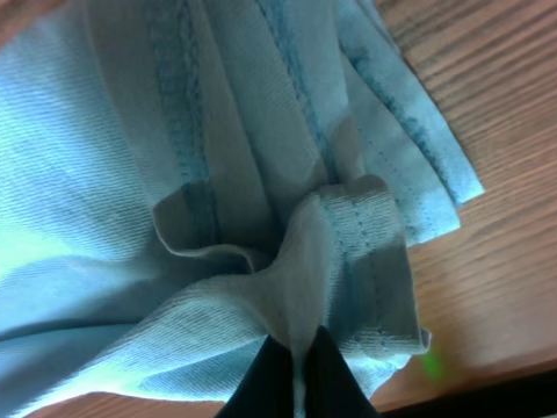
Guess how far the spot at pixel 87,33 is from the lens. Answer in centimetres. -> 9.0 cm.
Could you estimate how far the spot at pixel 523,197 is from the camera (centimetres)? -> 13.8 cm.
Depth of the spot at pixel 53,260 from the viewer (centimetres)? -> 13.4 cm.
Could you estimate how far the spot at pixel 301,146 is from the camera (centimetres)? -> 10.9 cm.
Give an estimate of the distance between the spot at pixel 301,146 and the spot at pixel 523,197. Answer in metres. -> 0.093 m.
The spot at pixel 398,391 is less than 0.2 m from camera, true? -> No.
